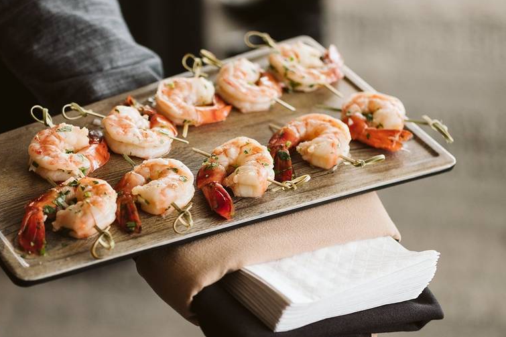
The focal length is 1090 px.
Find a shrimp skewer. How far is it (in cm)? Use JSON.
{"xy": [381, 120], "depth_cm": 78.1}
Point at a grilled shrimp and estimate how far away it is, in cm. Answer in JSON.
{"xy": [68, 212], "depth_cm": 69.8}
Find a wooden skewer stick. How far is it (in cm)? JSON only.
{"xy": [423, 122], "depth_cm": 80.2}
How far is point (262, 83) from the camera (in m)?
0.83
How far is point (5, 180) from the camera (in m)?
0.75
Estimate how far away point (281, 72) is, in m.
0.84
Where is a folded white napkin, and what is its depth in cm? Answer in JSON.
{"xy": [332, 281], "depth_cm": 68.7}
